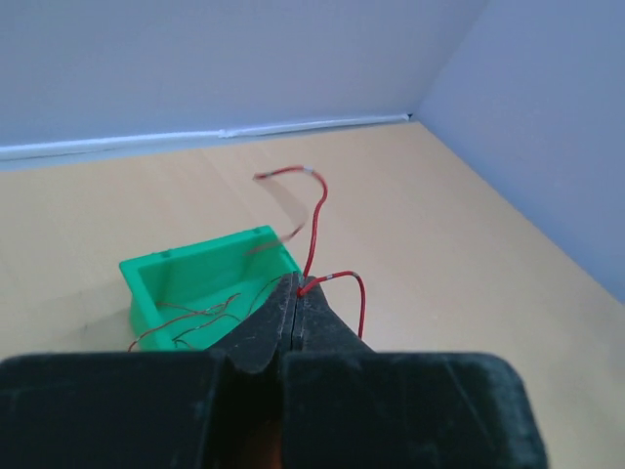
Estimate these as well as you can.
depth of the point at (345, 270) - 48.7 cm
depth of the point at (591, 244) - 76.2 cm
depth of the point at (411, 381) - 3.3 cm
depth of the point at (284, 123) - 66.9 cm
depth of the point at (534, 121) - 77.5 cm
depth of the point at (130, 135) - 49.5 cm
